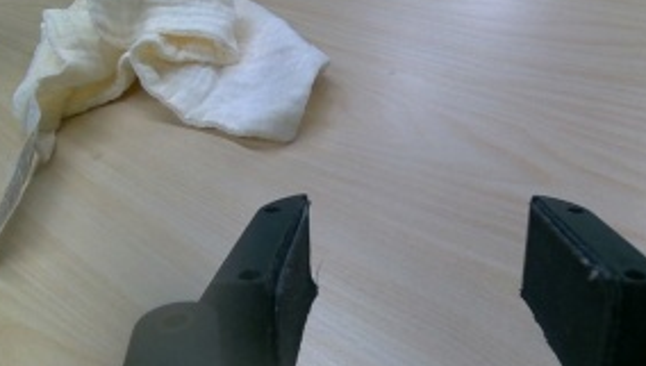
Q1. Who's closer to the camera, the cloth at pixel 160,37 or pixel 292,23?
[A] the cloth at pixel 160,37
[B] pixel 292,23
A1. A

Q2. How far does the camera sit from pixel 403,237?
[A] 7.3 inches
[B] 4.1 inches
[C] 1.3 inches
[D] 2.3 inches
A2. A

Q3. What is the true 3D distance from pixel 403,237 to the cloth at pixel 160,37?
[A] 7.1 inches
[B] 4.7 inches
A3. A

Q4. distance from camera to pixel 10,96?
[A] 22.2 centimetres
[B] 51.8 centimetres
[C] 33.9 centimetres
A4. C

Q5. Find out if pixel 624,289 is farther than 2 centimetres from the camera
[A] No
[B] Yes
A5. B

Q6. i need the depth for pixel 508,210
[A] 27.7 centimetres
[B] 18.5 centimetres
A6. B

